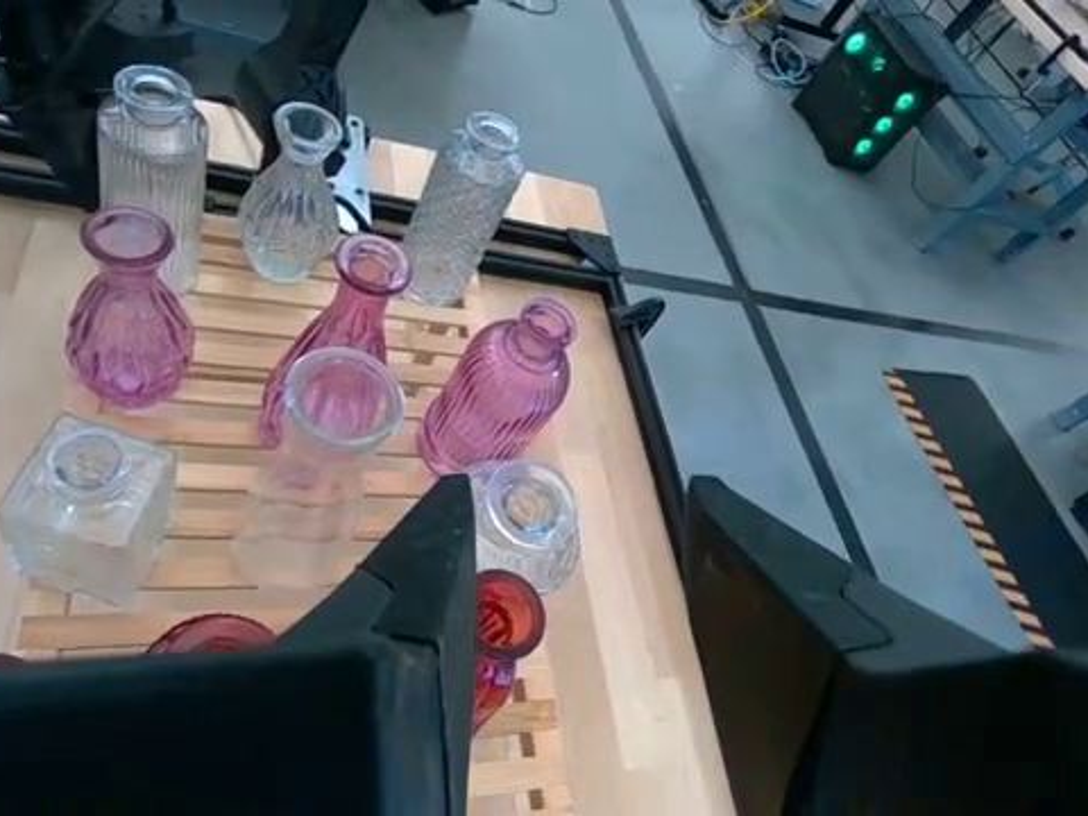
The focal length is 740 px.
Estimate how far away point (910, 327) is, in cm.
284.2
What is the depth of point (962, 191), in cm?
340.9
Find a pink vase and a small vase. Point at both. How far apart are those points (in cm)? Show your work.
Pink vase: pixel (132, 332), depth: about 35.1 cm
Small vase: pixel (289, 205), depth: about 44.4 cm
Gap in the image plane: about 9.9 cm
Depth gap = 44.4 - 35.1 = 9.3 cm
Distance = sqrt(gap in the image plane^2 + depth gap^2) = sqrt(9.9^2 + 9.3^2) = 13.6 cm
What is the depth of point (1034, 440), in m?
2.705
